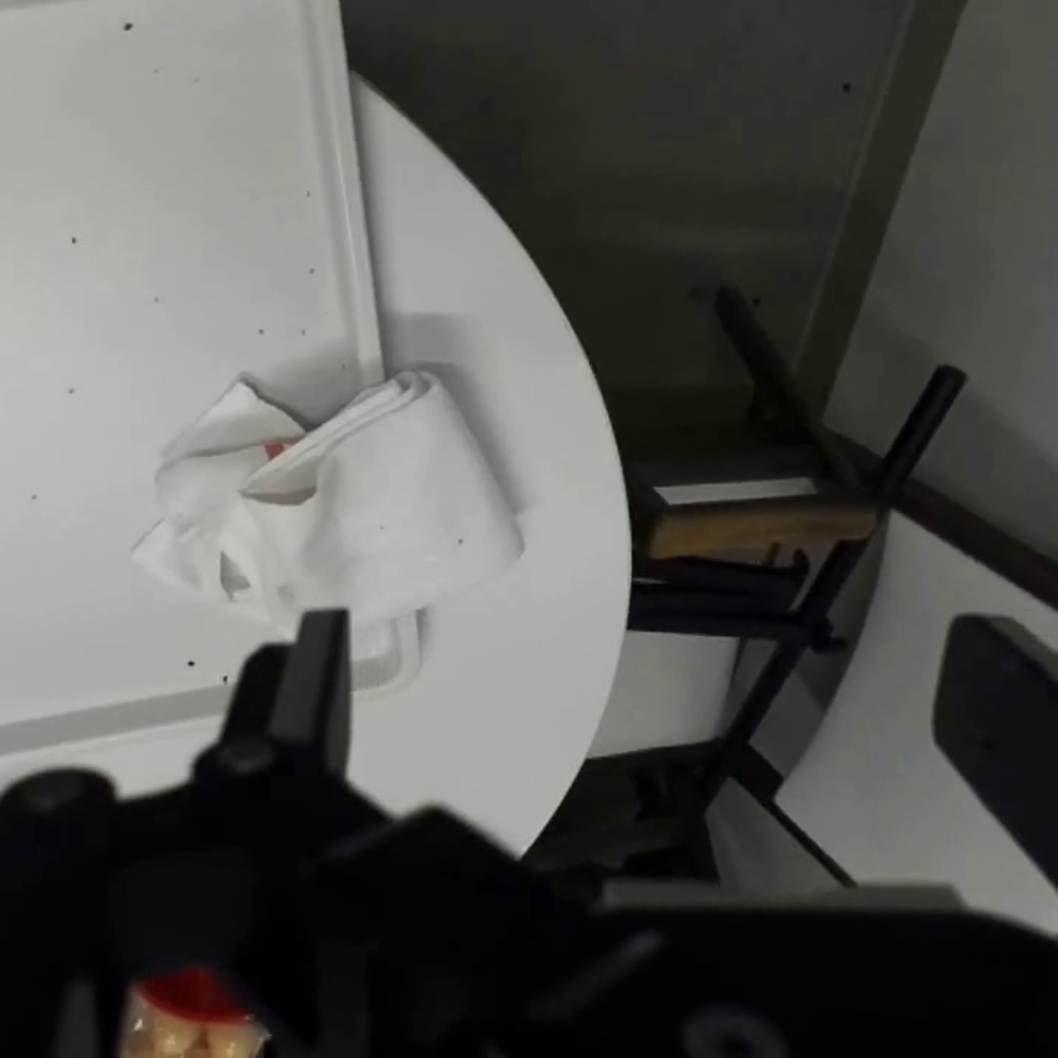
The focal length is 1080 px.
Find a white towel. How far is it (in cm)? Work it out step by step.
Position in the image: (348, 516)
Edges: (235, 383), (384, 626)
Span in pixels = √((384 - 235)² + (626 - 383)²) = 285 px
True span ≈ 17.0 cm
Distance from the camera = focal length × true span / span in pixels = 1080 × 17.0 / 285 = 64.4 cm
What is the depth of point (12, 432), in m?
0.593
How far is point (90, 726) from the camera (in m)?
0.708
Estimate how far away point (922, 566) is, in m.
1.078
